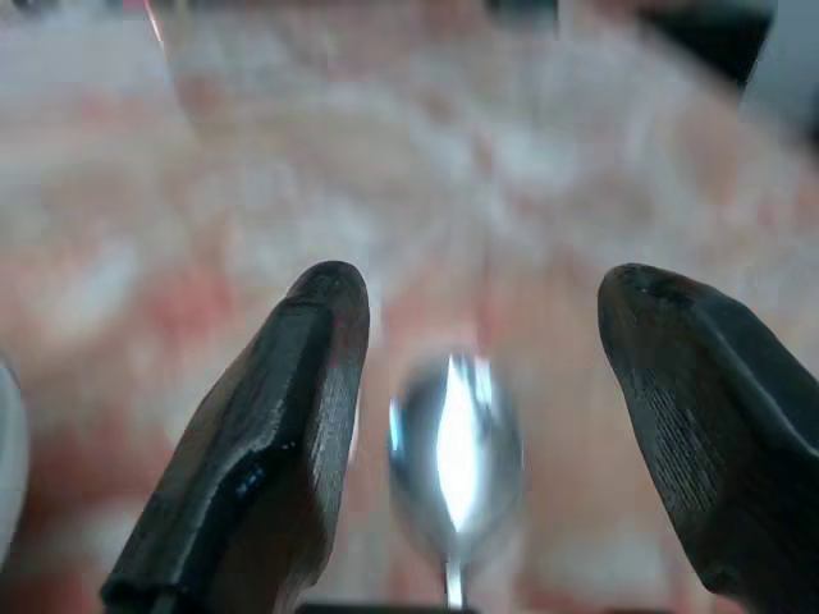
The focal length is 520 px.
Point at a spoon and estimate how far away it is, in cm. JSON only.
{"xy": [454, 441], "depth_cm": 15.9}
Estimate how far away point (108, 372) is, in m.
0.194
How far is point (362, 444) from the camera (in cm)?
16.0
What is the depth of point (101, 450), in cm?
16.9
